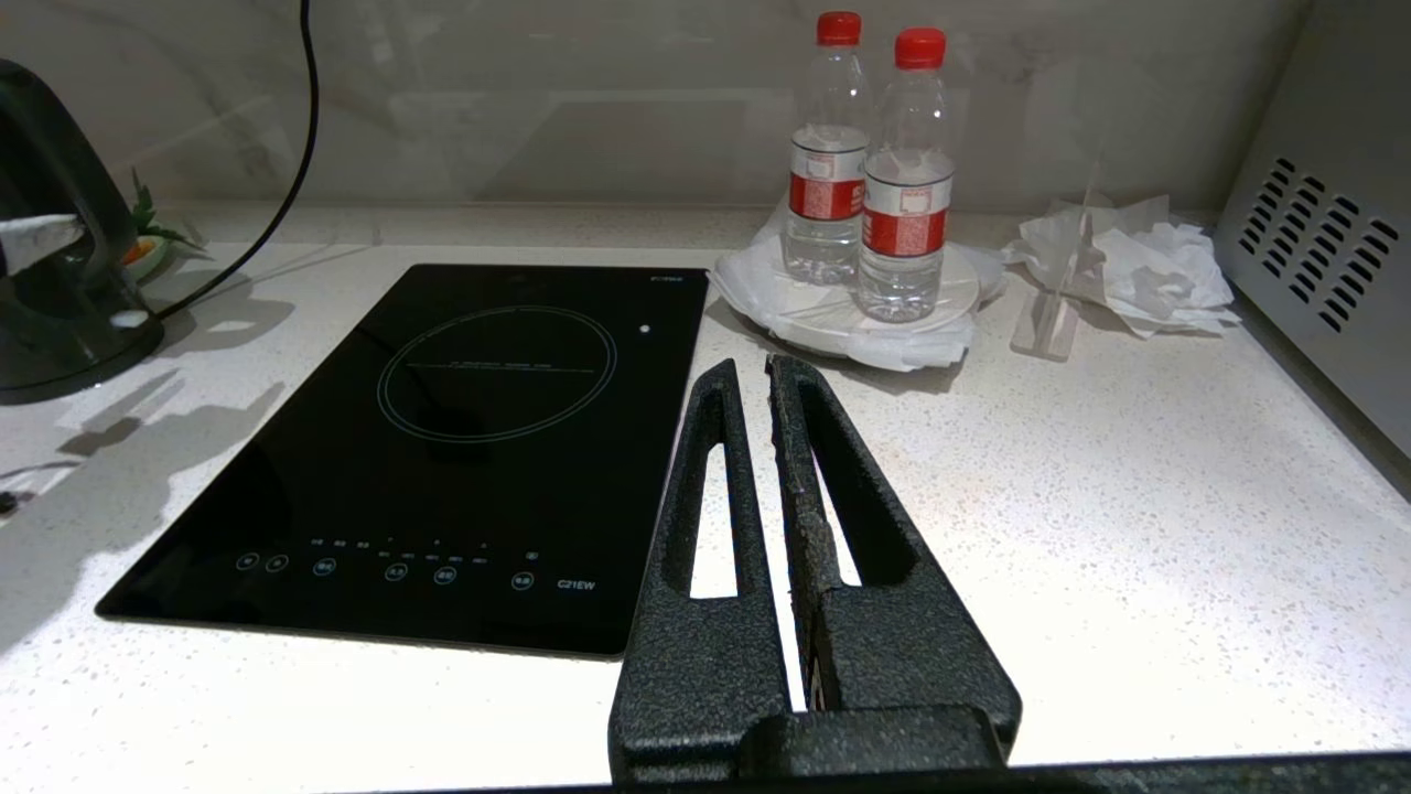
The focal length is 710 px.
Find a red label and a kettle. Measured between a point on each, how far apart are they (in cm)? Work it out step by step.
Red label: pixel (908, 235), depth ~ 50.0 cm
Kettle: pixel (81, 329), depth ~ 54.7 cm
Difference across the image ~ 63.2 cm
Depth difference = 54.7 - 50.0 = 4.7 cm
Straight-line distance = sqrt(difference across the image**2 + depth difference**2) = sqrt(63.2**2 + 4.7**2) = 63.4 cm
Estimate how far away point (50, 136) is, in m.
0.470
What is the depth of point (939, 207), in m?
0.490
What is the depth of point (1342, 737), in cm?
31.6
